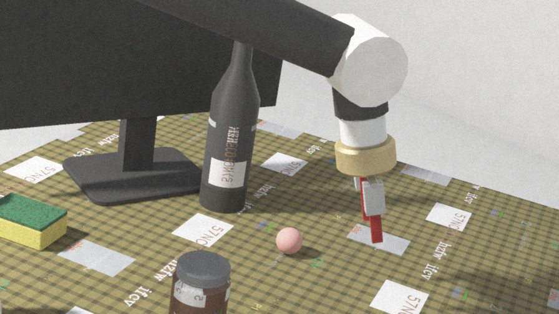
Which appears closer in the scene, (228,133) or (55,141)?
(228,133)

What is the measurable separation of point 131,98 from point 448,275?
56.7 cm

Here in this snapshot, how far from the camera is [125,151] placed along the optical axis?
4.434 feet

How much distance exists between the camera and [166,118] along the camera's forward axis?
1639mm

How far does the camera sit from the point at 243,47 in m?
1.220

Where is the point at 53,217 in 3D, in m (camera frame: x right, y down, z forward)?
(-0.316, 0.085, 1.139)

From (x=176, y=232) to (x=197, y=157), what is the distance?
286 millimetres

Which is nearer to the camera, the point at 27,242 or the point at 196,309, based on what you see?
the point at 196,309

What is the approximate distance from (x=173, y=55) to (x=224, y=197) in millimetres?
244

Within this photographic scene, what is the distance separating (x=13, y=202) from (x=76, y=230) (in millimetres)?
97

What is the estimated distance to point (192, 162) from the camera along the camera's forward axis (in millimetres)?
1441

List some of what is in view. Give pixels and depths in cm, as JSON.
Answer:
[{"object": "bottle", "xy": [231, 136], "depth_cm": 125.2}, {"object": "ball", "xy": [289, 240], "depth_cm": 119.6}, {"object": "monitor", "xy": [116, 81], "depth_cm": 127.7}, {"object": "jar", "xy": [200, 284], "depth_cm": 87.9}]

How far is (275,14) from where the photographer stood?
3.005 ft

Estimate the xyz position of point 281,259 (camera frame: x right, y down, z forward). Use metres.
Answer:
(0.003, 0.152, 1.202)

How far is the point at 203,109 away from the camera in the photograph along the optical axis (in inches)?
54.83

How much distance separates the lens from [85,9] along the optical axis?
1.199 m

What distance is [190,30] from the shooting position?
4.309ft

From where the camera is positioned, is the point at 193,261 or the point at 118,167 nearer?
the point at 193,261
